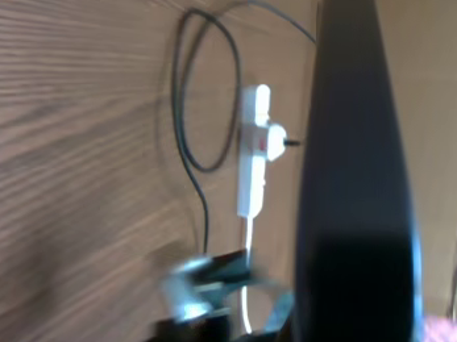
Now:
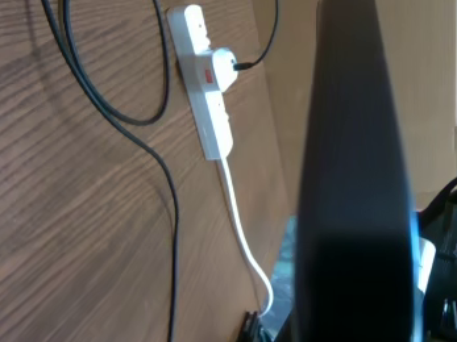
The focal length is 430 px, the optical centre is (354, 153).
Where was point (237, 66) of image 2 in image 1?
[287, 142]
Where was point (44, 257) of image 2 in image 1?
[114, 258]
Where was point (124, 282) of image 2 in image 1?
[153, 301]
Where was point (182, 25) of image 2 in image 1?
[252, 100]
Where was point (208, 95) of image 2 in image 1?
[256, 160]
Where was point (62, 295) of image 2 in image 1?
[114, 295]
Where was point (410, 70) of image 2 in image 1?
[425, 179]
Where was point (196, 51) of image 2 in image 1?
[257, 123]
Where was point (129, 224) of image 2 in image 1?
[171, 252]
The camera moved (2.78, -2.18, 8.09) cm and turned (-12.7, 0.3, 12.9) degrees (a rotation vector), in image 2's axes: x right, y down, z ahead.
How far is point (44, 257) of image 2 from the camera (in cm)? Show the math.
Match in image 1: (114, 258)
Lens distortion: small
Corrected for the turn = (114, 258) rotated by (12.7, -0.3, -12.9) degrees = (139, 210)
Parallax in x = 139 - 44 = 95 px
Pixels from centre = 139 - 354 = -215 px
Depth = (focal length · move right - pixels from centre · move ahead) / parallax = (430 · 2.78 - (-215) · 8.09) / 95 = (1195.4 - (-1739.35)) / 95 = 2934.75 / 95 = 30.9 cm
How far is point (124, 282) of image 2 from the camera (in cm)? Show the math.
Match in image 1: (153, 301)
Lens distortion: small
Corrected for the turn = (153, 301) rotated by (12.7, -0.3, -12.9) degrees = (188, 240)
Parallax in x = 188 - 124 = 64 px
Pixels from centre = 188 - 354 = -166 px
Depth = (focal length · move right - pixels from centre · move ahead) / parallax = (430 · 2.78 - (-166) · 8.09) / 64 = (1195.4 - (-1342.94)) / 64 = 2538.34 / 64 = 39.7 cm
